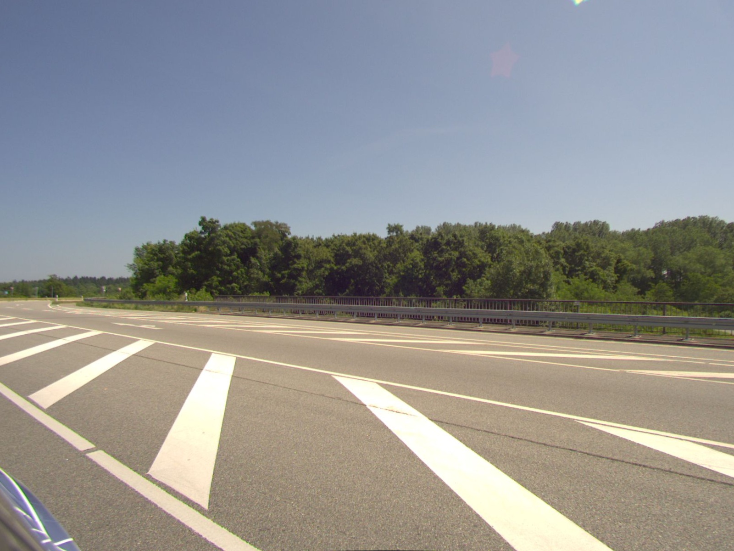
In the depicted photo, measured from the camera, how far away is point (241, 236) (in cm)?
6347

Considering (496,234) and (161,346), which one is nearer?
(161,346)

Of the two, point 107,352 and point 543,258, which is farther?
point 543,258

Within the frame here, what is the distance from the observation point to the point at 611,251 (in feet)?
255

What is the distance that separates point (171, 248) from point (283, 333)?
1893 inches

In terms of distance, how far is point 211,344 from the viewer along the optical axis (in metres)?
12.1

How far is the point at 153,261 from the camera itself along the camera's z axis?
5733cm

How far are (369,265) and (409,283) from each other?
8374 mm

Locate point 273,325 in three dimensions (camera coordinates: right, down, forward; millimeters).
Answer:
(-3967, 2062, 19784)

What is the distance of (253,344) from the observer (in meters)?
12.2

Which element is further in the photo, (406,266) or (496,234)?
(496,234)

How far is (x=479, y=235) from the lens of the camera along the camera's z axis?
63.7 meters

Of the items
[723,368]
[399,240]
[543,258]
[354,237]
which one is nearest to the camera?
[723,368]

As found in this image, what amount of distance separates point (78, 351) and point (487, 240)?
153 feet

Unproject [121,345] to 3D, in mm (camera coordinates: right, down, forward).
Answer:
(-6047, 1694, 11641)

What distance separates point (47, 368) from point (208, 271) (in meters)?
42.9

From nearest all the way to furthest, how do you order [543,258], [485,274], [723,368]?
1. [723,368]
2. [543,258]
3. [485,274]

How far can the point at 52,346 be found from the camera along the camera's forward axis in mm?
11739

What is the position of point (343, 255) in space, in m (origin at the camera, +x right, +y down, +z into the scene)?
(-2.82, -2.32, 56.42)

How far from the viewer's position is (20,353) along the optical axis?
414 inches

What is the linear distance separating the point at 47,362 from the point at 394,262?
44.0 meters

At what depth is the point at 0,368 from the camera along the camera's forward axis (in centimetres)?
877

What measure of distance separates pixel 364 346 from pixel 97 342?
7124 mm
